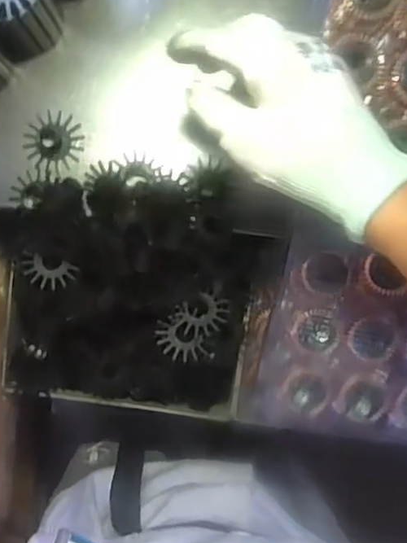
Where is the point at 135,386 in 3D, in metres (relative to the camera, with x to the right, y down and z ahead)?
(-0.061, 0.104, 0.557)

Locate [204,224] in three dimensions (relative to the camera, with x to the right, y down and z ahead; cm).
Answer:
(0.0, -3.7, 50.5)

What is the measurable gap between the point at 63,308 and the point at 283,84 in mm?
281

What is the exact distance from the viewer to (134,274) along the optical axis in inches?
20.10

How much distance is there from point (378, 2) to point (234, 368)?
298 millimetres

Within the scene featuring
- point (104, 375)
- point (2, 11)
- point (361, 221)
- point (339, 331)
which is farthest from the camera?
point (104, 375)

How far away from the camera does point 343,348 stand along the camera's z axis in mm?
493

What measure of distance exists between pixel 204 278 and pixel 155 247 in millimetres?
50

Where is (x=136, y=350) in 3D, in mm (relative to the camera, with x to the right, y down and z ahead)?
(-58, 69, 539)

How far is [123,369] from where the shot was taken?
0.543m

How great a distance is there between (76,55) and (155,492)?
0.374 m

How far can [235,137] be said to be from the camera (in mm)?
364

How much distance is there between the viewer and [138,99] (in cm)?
52.2

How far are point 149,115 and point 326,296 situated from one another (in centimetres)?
20.4

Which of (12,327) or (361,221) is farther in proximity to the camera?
(12,327)

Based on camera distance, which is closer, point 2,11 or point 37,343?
point 2,11

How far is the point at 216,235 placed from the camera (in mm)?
511

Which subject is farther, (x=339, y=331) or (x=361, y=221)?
(x=339, y=331)

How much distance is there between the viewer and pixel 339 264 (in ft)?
1.590

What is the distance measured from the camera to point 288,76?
348 mm

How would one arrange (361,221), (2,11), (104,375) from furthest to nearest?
(104,375), (2,11), (361,221)

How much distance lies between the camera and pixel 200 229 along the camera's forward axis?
50.7 centimetres

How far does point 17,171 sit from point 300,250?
241 mm
